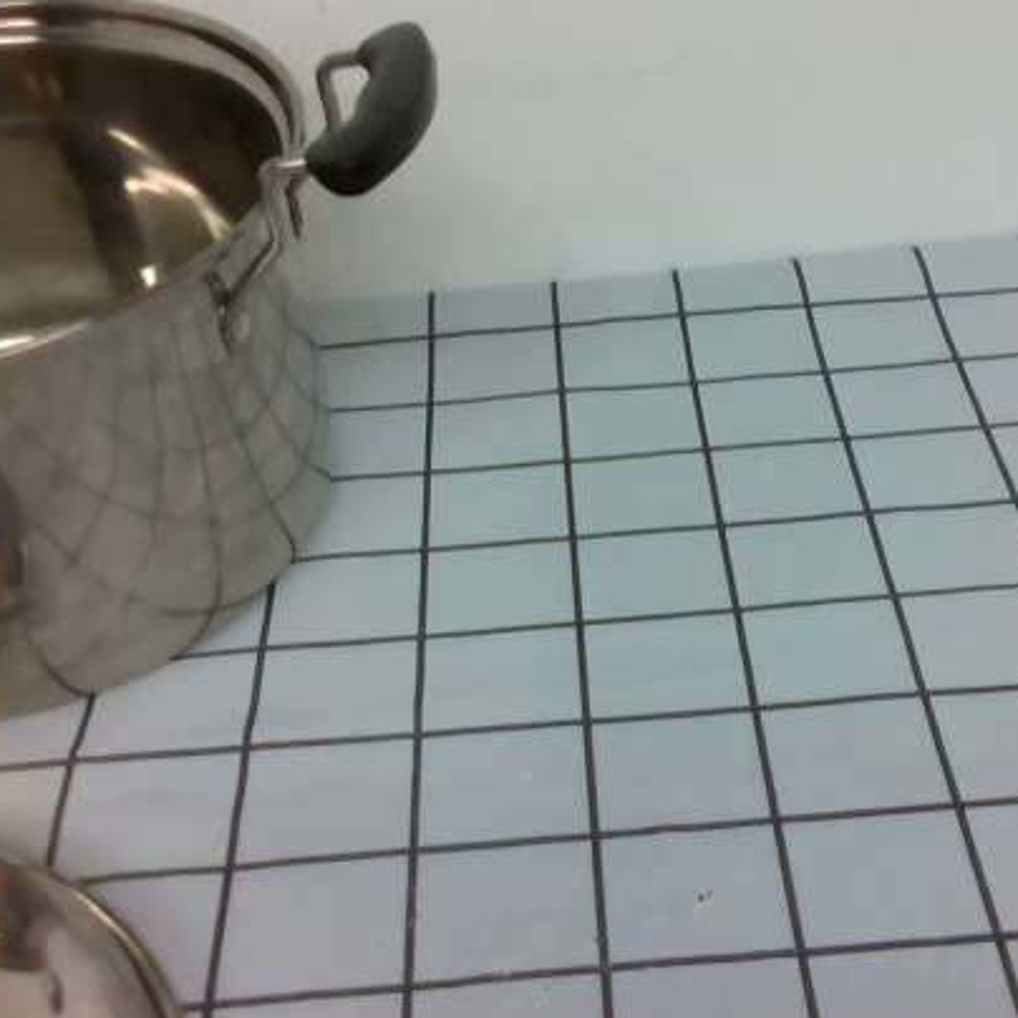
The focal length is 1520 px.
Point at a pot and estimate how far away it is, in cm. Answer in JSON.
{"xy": [66, 419], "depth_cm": 37.6}
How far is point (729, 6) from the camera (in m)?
0.553
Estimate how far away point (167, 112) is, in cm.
49.0
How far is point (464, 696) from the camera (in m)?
0.440
